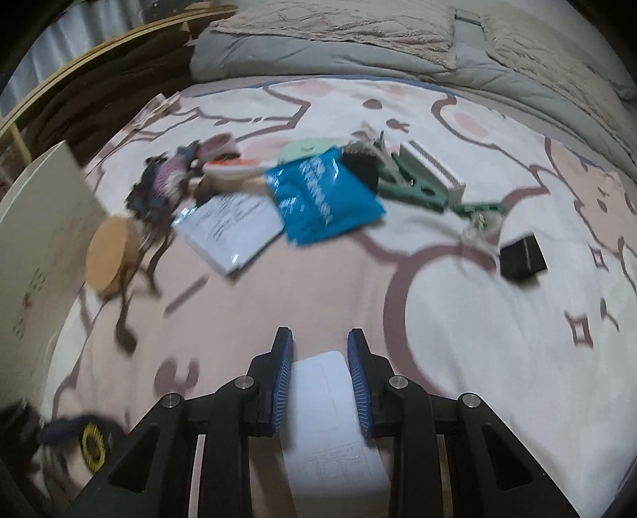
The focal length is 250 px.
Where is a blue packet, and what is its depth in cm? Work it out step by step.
Position in the image: (321, 200)
Endpoints: (279, 211), (359, 180)
Size in pixels = sqrt((359 - 279)^2 + (211 - 180)^2) = 86 px
Actual size: about 5.5 cm
Depth = focal length * actual size / size in pixels = 250 * 5.5 / 86 = 16.0 cm
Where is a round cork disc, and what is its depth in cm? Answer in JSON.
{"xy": [114, 247], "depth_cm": 14.0}
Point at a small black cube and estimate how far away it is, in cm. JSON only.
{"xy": [520, 258], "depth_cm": 11.1}
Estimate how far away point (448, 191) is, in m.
0.145
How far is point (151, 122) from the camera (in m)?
0.329
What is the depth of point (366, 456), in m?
0.080
